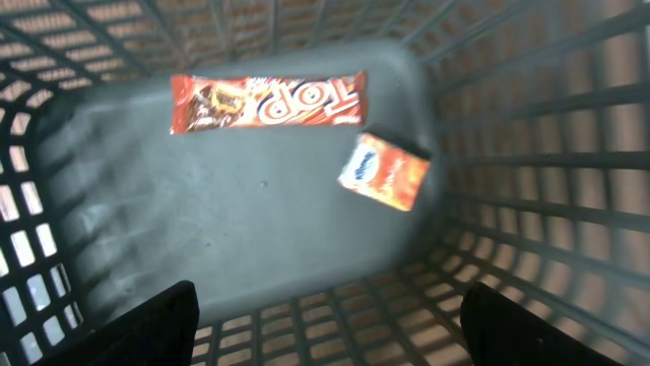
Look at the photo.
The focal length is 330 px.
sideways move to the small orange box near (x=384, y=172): 5.4 cm to the right
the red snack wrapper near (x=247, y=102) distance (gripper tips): 23.5 cm
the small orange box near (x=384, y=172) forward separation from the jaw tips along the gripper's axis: 21.2 cm
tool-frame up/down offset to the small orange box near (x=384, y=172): 5.5 cm down
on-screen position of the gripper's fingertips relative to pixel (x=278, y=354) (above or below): above
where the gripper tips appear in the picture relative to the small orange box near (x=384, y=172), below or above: below
